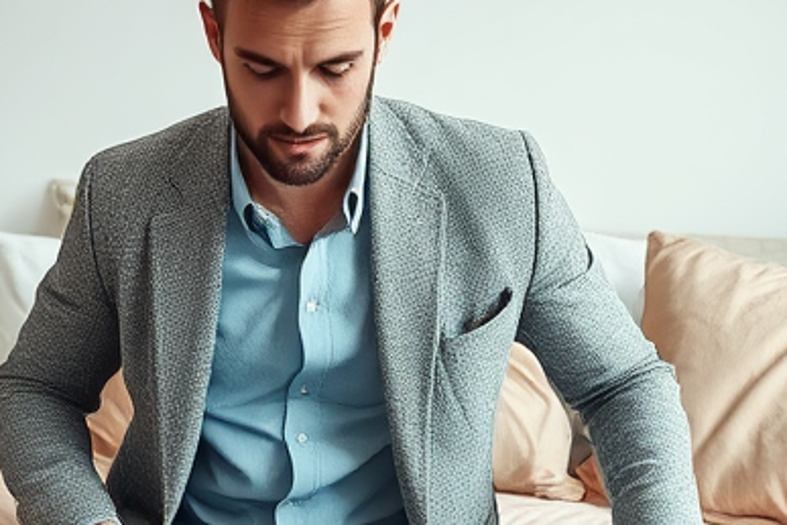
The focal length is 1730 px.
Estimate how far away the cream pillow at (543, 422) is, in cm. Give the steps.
Edge pixels: (522, 345), (522, 495)
Physical size: about 22.0 cm
Apparent size = 495 - 345 = 150 px
Depth = focal length * physical size / apparent size = 1730 * 22.0 / 150 = 253.7 cm
